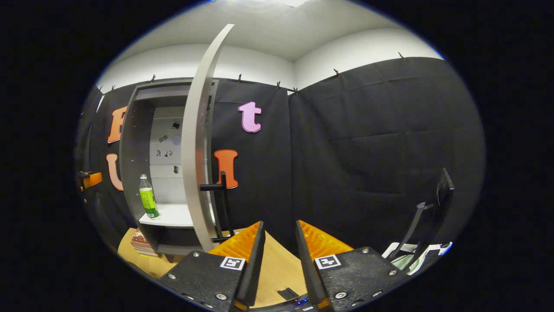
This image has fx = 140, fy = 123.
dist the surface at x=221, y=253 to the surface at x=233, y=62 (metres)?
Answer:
Close to 1.946 m.
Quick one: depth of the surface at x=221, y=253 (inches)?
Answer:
The surface at x=221, y=253 sits about 2.9 in away.
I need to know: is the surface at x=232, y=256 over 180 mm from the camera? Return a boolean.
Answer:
False
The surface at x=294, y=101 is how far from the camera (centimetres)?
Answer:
Close to 116.6 cm.
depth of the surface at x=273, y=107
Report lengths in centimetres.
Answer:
The depth is 111.1 cm.
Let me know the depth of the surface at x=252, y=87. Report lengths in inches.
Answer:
Roughly 40.2 in from the viewpoint.
